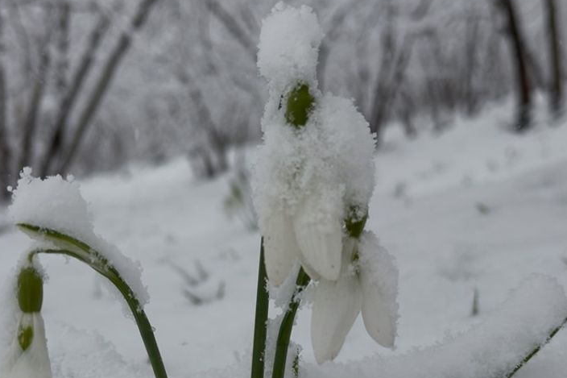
Question: How far into the scene is the green flower stem at pixel column 127, row 296, counting from the camera? [inches]
Answer: 5.2 inches

Question: How far is the snow-capped flower at pixel column 317, row 189 from the green flower stem at pixel column 127, row 296? [inches]
Answer: 1.5 inches

Question: How much is the distance from the spot at pixel column 275, row 233 to the spot at pixel column 329, row 220? [inches]
Answer: 0.3 inches

Question: Give the 3D distance separating the spot at pixel column 97, row 251 and the spot at pixel column 381, row 298. [inches]
Answer: 1.9 inches

Question: Please report the distance between the lens and the snow-capped flower at pixel column 317, row 189. [inches]
Answer: 4.7 inches

Question: Tell me the distance from the viewpoint to the spot at pixel column 97, row 251. [inches]
Answer: 5.1 inches

